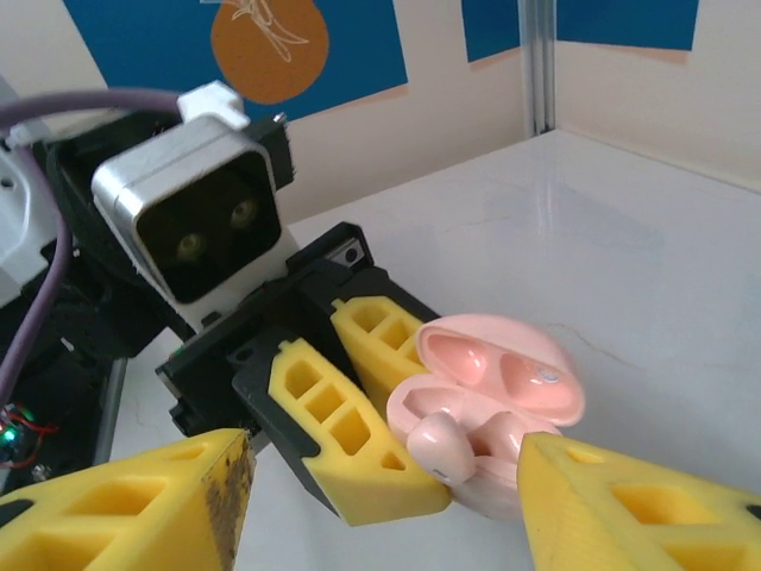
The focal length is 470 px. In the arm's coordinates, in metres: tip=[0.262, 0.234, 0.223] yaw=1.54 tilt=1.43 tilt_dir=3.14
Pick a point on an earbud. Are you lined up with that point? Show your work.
Earbud: at (442, 443)
Spot straight below the gripper: below the picture
Error right in the picture: about 0.012 m
Error up in the picture: about 0.005 m
Picture right, in the arm's axes = (cos(yaw), sin(yaw)) = (cos(1.54), sin(1.54)) = (0.031, 1.000)
Picture up, in the arm's axes = (-sin(yaw), cos(yaw)) = (-1.000, 0.031)
Move = error right * picture right + error up * picture up = 0.012 * (0.031, 1.000) + 0.005 * (-1.000, 0.031) = (-0.005, 0.012) m
New position = tip + move = (0.262, 0.234) + (-0.005, 0.012) = (0.257, 0.246) m
Distance to move = sqrt((-0.005)^2 + 0.012^2) = 0.013 m
Lined up (within 0.02 m)? 0.013 < 0.02, so yes
